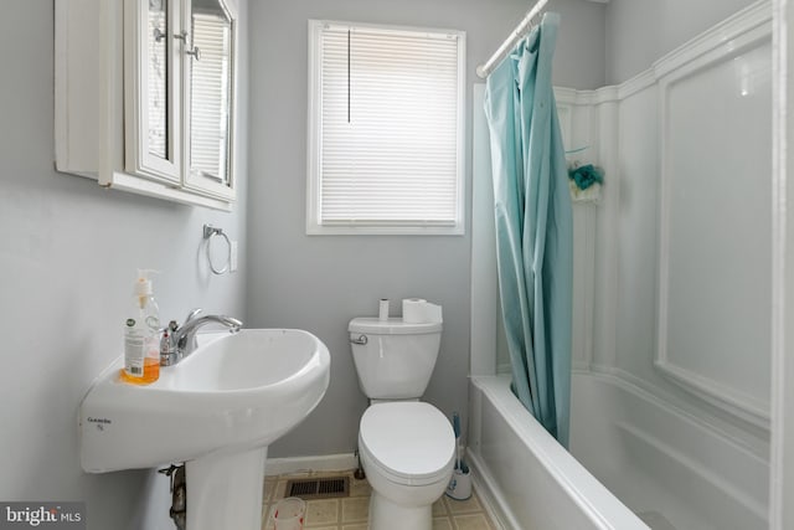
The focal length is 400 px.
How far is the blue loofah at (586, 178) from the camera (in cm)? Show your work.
Edge pixels: (568, 177), (604, 177)
Real size: about 17.5 cm
Size in pixels = 604 - 568 = 36 px
Distance = focal length * real size / size in pixels = 400 * 17.5 / 36 = 194.4 cm
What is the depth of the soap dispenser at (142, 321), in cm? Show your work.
Edge pixels: (145, 273), (135, 384)
Real size: about 22.3 cm
Size in pixels = sqrt((145 - 135)^2 + (384 - 273)^2) = 111 px
Distance = focal length * real size / size in pixels = 400 * 22.3 / 111 = 80.4 cm
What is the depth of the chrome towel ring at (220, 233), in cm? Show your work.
Edge pixels: (210, 225), (220, 275)
Real size: about 18.1 cm
Size in pixels = sqrt((220 - 210)^2 + (275 - 225)^2) = 51 px
Distance = focal length * real size / size in pixels = 400 * 18.1 / 51 = 142.0 cm
